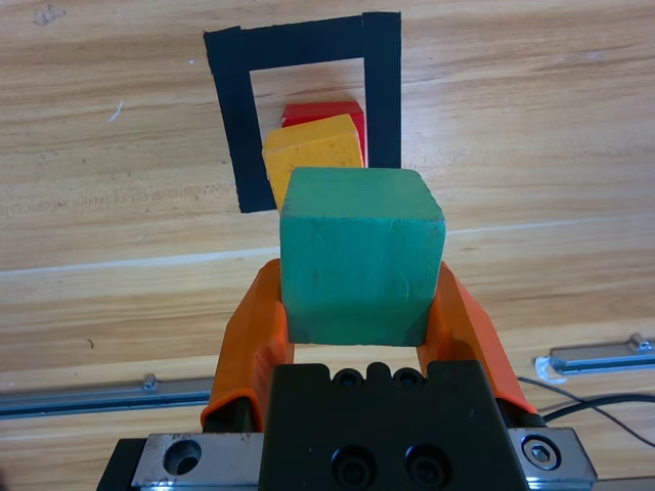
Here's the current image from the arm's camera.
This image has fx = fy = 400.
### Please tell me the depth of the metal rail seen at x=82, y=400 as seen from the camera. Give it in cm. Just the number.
31.9

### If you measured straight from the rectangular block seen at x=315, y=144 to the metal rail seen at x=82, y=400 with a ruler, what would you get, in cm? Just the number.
29.7

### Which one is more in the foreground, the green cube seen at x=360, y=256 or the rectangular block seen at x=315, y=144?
green cube

